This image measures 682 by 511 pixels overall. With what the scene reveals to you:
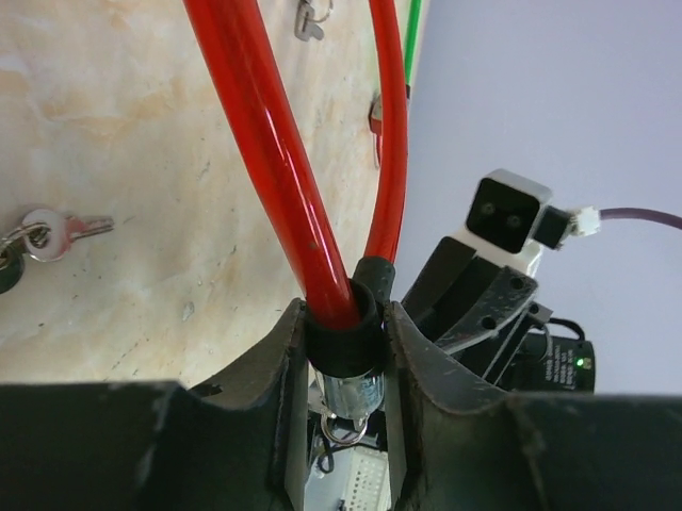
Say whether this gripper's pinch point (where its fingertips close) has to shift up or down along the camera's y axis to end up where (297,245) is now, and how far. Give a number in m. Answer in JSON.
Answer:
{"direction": "up", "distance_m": 0.022}

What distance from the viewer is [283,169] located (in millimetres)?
100

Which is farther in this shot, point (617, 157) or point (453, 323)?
point (617, 157)

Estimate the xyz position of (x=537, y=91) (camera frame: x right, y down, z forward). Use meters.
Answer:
(0.323, -0.279, 0.697)

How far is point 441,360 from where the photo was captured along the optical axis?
0.092 m

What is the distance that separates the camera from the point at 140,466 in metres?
0.032

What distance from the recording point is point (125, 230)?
0.143 metres

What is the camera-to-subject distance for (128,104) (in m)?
0.133

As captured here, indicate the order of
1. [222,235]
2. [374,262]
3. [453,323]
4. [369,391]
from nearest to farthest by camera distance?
[369,391], [374,262], [222,235], [453,323]

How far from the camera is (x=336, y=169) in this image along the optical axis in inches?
14.52

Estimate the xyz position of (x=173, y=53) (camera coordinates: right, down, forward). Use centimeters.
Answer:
(-6.2, -7.2, 14.7)

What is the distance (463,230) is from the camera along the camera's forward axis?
28.1 cm

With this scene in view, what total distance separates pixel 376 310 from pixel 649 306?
2.547ft

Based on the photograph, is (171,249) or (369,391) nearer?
(369,391)

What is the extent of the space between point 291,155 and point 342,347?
0.195ft

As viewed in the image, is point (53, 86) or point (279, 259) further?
point (279, 259)

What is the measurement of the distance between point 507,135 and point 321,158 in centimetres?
51.6

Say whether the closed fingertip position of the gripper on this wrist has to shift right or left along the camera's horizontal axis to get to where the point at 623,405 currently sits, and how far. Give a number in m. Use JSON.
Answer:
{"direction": "right", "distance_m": 0.021}

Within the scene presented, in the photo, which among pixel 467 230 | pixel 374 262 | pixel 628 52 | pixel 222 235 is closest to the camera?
pixel 374 262

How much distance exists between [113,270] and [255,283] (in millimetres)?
117

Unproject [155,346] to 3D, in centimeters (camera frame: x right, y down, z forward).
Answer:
(-8.0, 3.8, 17.3)

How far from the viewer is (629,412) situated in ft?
0.107

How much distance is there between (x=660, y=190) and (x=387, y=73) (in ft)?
2.284

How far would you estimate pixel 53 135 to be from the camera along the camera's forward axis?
111mm

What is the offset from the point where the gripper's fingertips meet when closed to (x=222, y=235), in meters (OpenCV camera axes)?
(-0.063, -0.029, 0.058)

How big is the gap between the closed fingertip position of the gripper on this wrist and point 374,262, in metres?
0.023

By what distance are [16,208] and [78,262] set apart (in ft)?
0.086
